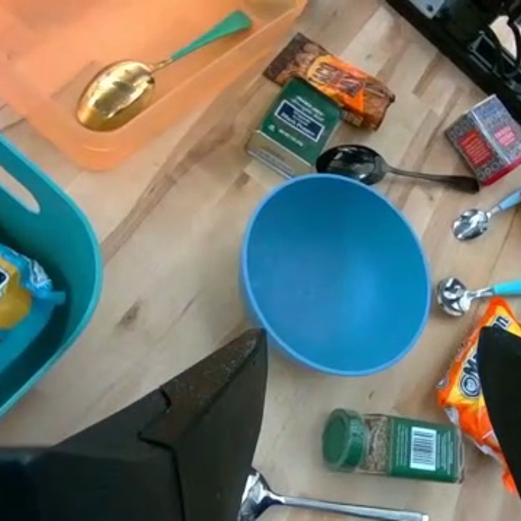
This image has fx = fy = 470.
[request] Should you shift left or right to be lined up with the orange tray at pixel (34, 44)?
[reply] left
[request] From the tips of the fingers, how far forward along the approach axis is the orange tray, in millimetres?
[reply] approximately 295 mm
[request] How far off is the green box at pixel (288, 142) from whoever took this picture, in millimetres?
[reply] approximately 398 mm
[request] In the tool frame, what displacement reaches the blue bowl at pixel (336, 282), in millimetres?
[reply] left by 8 mm; down by 95 mm; forward by 274 mm
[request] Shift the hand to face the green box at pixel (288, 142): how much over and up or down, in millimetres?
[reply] left by 48 mm; up by 17 mm
